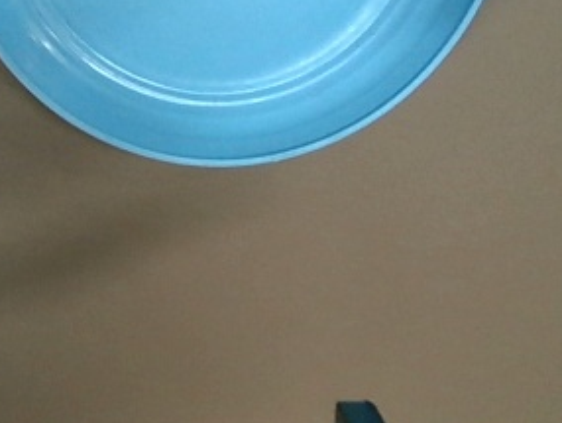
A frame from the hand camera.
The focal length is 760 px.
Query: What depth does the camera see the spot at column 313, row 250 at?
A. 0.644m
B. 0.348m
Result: B
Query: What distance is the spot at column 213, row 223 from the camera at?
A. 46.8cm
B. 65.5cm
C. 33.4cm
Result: C
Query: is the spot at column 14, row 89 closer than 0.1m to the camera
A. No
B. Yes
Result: A
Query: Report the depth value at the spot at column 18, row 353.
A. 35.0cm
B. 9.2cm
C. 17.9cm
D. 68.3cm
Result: A
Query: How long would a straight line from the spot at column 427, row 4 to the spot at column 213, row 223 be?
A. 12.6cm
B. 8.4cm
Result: A
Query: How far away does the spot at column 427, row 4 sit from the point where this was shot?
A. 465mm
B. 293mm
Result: B
